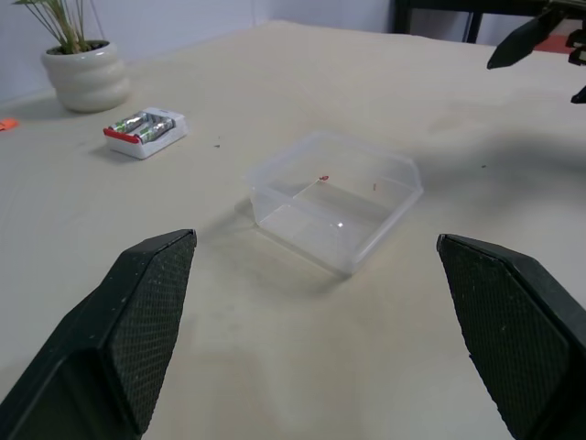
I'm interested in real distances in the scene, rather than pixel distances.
dist the point at <494, 352> to the point at <226, 342> = 6 inches.
lens-to-point at <289, 180> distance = 13 inches.
Distance (the point at <385, 248>, the point at <117, 310>) = 8 inches.
